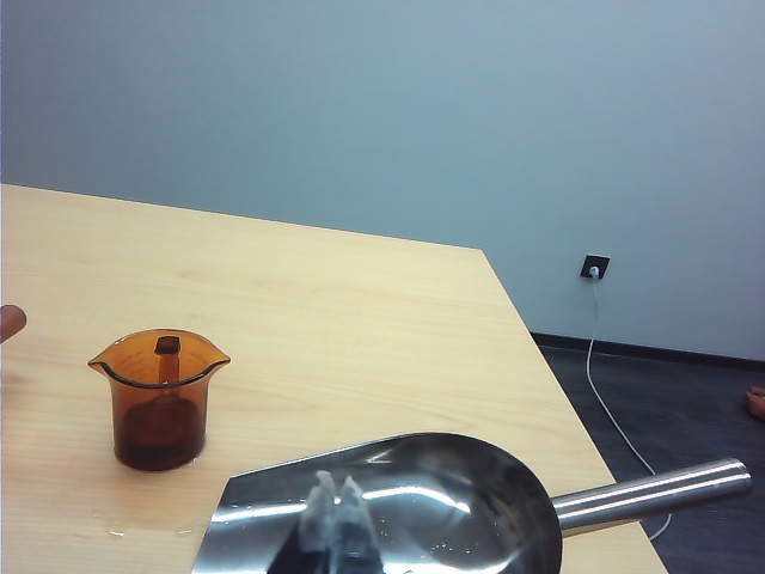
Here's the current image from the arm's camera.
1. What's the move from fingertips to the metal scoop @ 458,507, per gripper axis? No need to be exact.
The metal scoop @ 458,507 is 4 centimetres to the right, 16 centimetres down and 12 centimetres forward.
